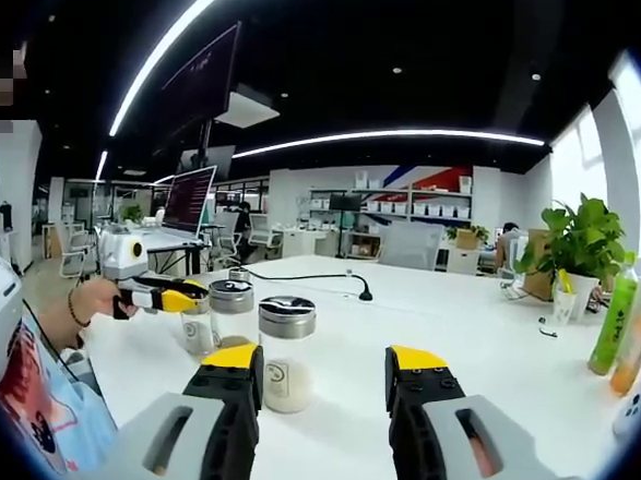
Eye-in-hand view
Prompt: Please tell me the depth of the surface at (308,249) as seen from the camera.
Response: 12.6 feet

Prompt: Who's closer to the camera, the surface at (254,254) or the surface at (128,224)?
Response: the surface at (128,224)

Prompt: Could you estimate how far the surface at (435,181) is from the camera?
Response: 15.0 feet

Prompt: Is it the case that the surface at (309,385) lies farther from the camera than the surface at (273,145)?
Response: no

Prompt: For this image, determine the depth of the surface at (273,160).
Response: 17.6 feet

Prompt: How far is the surface at (309,385) from the surface at (308,249)?
Response: 11.9 feet

